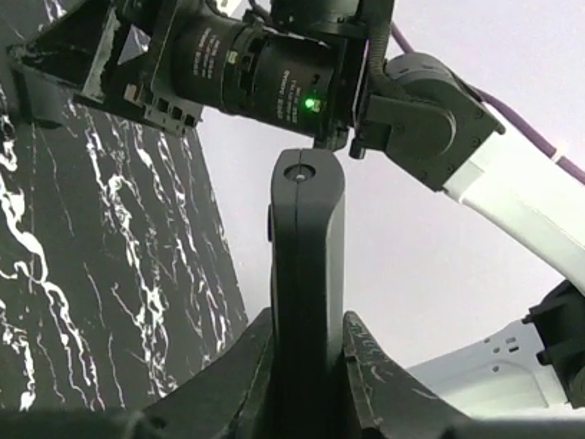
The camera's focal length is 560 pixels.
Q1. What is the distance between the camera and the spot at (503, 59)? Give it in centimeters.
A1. 74.5 cm.

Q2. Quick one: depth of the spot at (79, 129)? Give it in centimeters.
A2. 48.1 cm.

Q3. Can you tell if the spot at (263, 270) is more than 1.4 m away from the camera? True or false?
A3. False.

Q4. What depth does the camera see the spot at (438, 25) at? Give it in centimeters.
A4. 75.7 cm.

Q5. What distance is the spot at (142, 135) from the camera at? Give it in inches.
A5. 23.5 in.

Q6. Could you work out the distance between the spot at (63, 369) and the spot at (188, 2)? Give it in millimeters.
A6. 256 mm.

